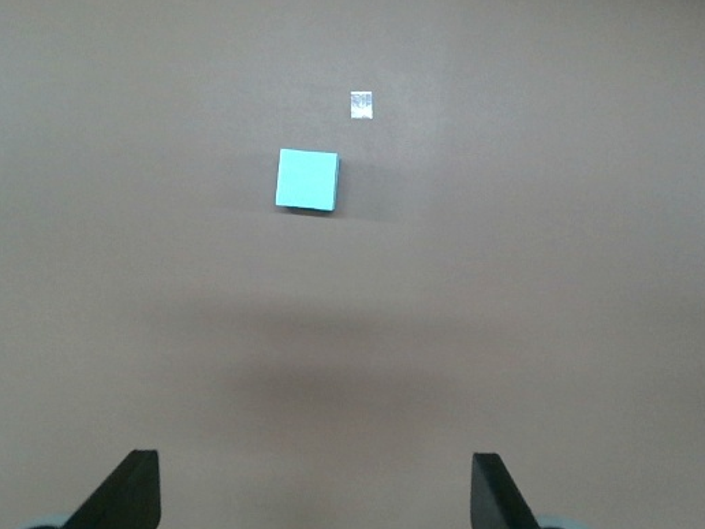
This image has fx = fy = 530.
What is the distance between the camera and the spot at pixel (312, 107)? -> It's about 23.6 inches away.
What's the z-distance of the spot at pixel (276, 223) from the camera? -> 24.3 inches or so.
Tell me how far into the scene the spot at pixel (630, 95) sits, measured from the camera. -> Close to 23.3 inches.
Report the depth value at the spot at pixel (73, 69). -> Estimated at 23.4 inches.
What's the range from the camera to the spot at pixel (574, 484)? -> 26.0 inches or so.
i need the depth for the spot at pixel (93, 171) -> Its depth is about 24.0 inches.
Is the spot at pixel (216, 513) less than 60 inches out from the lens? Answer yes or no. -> Yes.
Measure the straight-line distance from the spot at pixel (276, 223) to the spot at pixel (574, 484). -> About 19.3 inches.
